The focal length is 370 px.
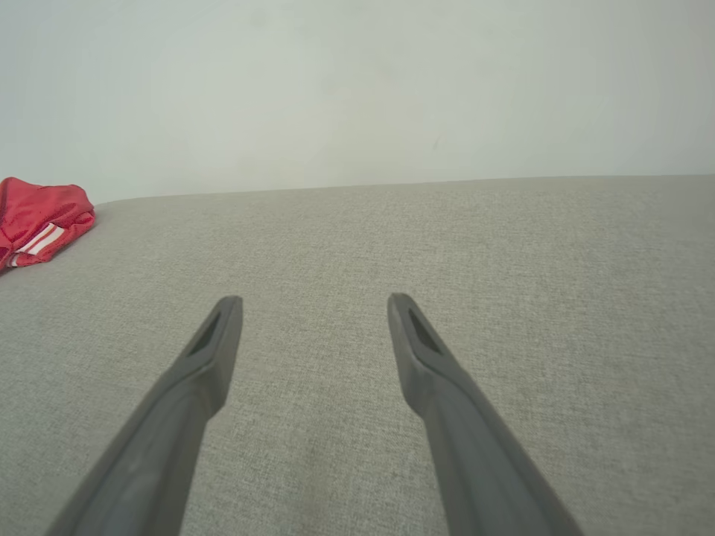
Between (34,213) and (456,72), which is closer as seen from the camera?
(34,213)

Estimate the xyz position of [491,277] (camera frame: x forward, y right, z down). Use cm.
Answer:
(23.8, 8.5, 0.6)

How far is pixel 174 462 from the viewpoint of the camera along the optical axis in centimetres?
6.1

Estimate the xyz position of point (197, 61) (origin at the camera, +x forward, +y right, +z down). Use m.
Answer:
(0.572, -0.251, -0.326)

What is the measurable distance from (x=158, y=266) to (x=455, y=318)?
25.7cm

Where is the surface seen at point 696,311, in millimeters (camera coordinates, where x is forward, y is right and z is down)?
(194, 176, 23)

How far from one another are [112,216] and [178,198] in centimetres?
9.2

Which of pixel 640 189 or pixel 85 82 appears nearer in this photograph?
pixel 640 189

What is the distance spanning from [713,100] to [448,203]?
1.179 feet

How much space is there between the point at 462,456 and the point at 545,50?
528 millimetres

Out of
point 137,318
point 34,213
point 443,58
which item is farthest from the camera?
point 443,58

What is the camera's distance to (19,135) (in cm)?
75.5

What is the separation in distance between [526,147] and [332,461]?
0.498 meters

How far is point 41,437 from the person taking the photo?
0.187 meters

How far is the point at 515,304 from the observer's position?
21.5cm

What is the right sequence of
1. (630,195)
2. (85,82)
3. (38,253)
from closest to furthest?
(630,195) → (38,253) → (85,82)

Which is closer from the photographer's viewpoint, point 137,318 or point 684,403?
point 684,403

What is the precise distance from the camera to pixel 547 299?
0.704ft

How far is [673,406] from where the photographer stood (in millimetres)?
154

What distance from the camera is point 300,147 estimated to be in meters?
0.600

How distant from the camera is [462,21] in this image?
46.4cm

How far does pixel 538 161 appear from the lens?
20.42 inches

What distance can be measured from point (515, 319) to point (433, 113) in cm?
40.0
